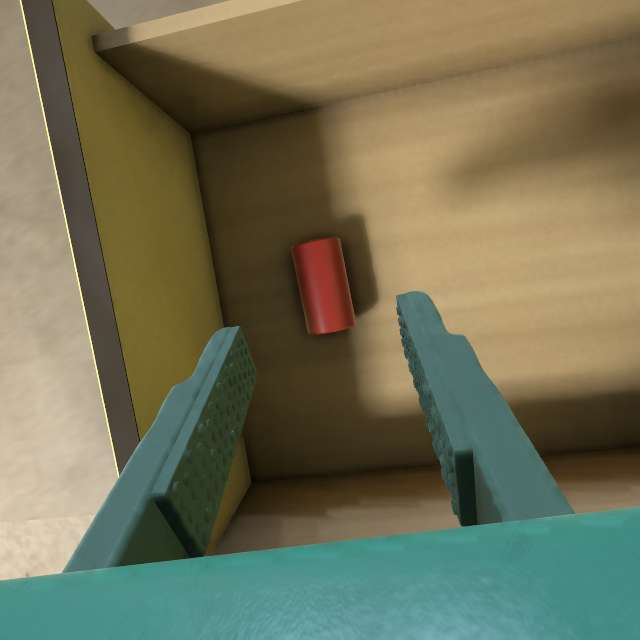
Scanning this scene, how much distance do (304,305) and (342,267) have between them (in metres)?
0.034

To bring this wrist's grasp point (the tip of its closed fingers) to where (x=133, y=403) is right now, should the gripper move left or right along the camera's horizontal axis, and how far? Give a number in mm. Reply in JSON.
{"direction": "left", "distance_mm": 82}

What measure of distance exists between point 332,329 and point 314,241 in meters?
0.055

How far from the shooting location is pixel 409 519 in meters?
0.218

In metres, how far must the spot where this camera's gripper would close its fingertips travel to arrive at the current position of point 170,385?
0.098

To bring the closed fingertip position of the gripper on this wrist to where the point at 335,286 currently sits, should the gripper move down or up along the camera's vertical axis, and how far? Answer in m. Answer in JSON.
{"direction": "up", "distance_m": 0.023}

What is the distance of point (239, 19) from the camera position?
0.166 metres

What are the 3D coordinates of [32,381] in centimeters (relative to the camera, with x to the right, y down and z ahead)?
(-54.9, 11.7, 73.0)

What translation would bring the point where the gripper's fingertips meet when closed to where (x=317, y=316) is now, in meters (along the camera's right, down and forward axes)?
(-0.003, -0.004, 0.094)

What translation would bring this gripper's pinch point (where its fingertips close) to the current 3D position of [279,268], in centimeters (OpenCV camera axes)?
(-3.0, -3.8, 12.5)

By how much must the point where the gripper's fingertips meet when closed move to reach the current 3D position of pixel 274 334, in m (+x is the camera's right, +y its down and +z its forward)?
(-0.034, 0.009, 0.130)

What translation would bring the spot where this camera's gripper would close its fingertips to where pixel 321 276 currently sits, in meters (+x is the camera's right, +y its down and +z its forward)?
(0.000, -0.029, 0.090)

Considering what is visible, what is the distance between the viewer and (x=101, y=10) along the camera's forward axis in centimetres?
64.2

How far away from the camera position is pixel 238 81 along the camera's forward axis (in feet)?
0.699

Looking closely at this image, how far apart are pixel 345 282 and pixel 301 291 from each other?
0.095 ft

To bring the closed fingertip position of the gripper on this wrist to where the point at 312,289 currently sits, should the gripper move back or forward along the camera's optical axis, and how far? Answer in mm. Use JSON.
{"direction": "forward", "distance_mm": 92}

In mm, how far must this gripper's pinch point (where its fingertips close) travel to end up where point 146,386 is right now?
91

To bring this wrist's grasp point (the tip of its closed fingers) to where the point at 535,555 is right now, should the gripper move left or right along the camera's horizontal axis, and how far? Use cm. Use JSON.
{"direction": "right", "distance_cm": 2.1}

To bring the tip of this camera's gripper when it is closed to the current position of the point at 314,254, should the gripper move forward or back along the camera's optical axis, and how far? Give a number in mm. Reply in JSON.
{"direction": "forward", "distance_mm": 89}

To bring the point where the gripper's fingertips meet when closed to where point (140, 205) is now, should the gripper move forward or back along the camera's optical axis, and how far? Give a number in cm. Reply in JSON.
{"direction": "forward", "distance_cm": 4.6}
